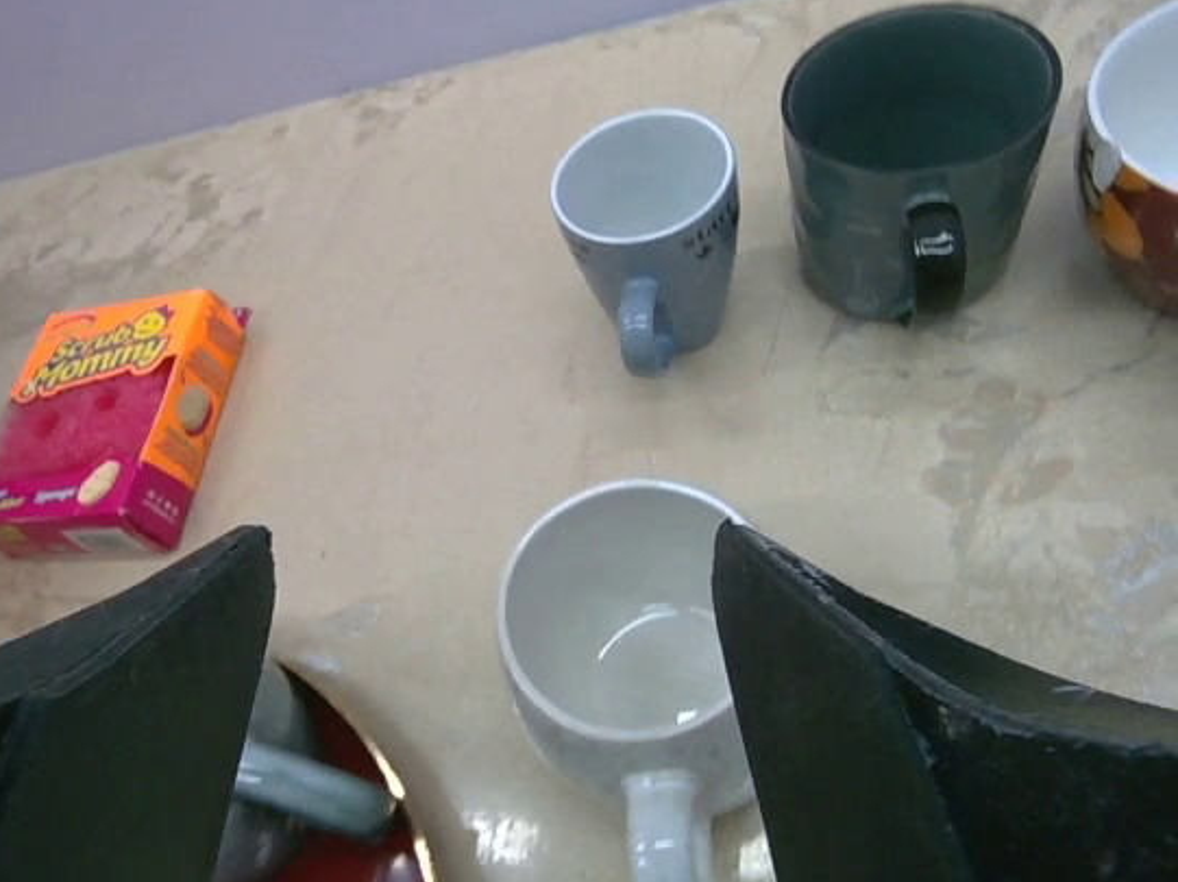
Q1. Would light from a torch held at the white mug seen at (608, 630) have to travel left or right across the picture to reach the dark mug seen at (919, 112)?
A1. Right

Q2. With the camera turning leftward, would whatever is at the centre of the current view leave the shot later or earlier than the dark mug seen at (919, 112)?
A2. Later

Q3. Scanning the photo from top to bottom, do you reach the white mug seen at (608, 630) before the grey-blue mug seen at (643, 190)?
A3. No

